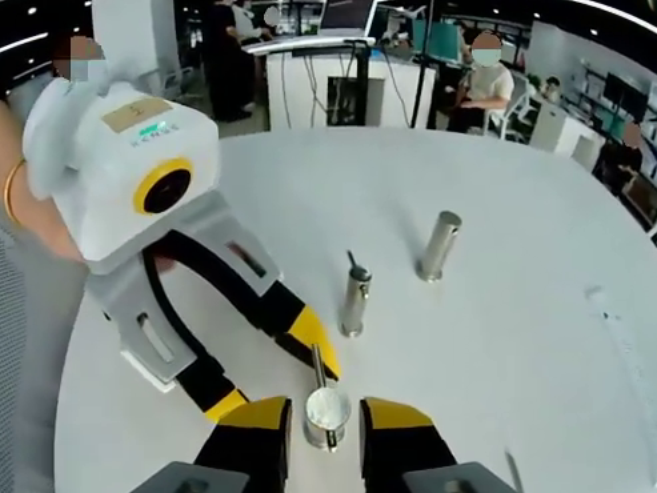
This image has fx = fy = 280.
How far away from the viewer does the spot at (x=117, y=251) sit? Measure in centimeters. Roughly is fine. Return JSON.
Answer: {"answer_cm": 9}
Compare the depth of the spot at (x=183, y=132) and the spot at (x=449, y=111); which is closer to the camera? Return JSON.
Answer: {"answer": "spot at (x=183, y=132)"}
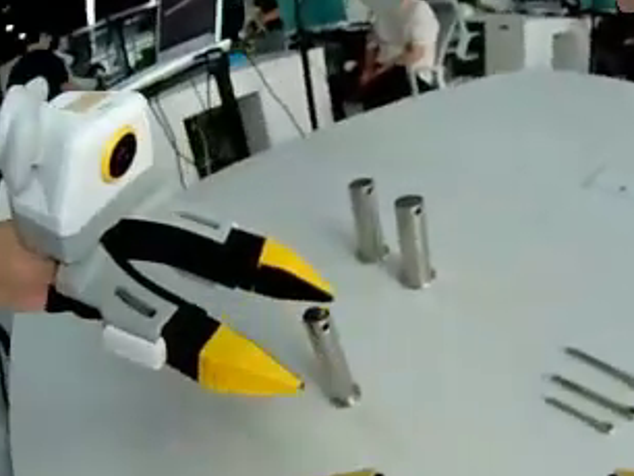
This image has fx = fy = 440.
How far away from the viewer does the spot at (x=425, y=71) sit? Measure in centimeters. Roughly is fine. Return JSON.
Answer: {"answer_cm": 237}
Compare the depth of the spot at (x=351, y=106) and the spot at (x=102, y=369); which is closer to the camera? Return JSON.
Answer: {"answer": "spot at (x=102, y=369)"}
